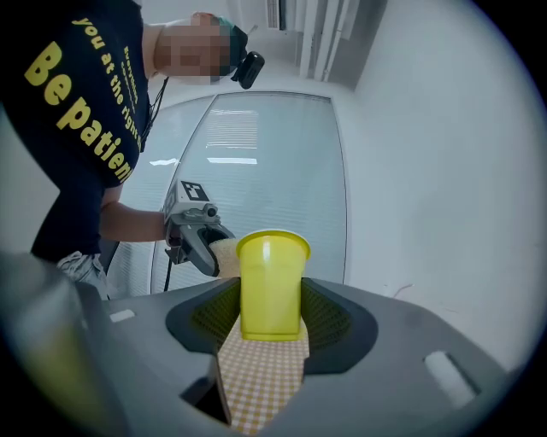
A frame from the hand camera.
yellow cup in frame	yes
